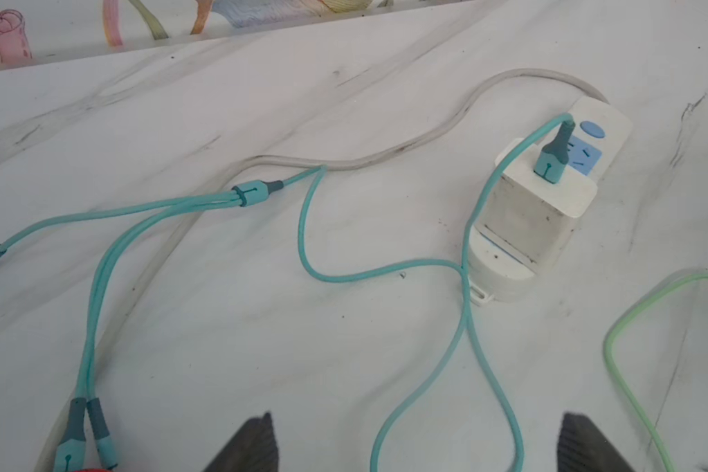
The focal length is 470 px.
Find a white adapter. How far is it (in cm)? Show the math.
Location: (525, 227)
Edge pixels: (500, 178), (577, 224)
Apparent size = √((577 - 500)² + (224 - 178)²) = 90 px
Physical size ≈ 4.6 cm
Distance from the camera = focal length × physical size / apparent size = 470 × 4.6 / 90 = 24.0 cm
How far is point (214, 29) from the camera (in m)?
0.47
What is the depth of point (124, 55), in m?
0.41
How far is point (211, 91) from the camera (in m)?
0.39
